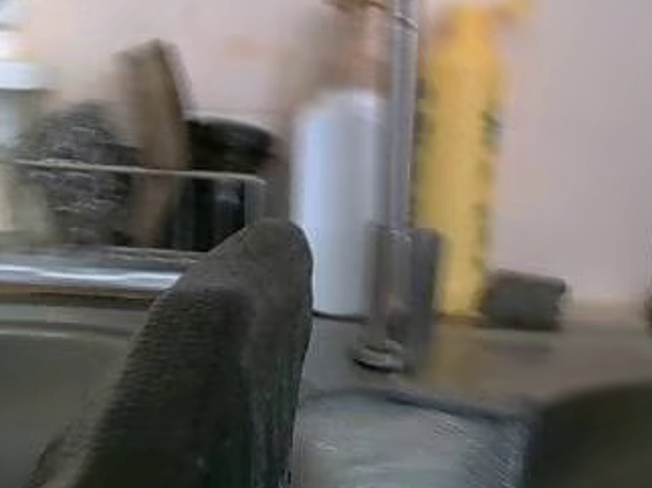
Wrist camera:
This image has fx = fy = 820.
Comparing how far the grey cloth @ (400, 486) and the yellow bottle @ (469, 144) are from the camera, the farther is the yellow bottle.
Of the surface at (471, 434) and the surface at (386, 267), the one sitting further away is the surface at (386, 267).
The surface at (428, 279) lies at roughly 386 millimeters from the camera.
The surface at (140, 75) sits 454 millimeters from the camera.
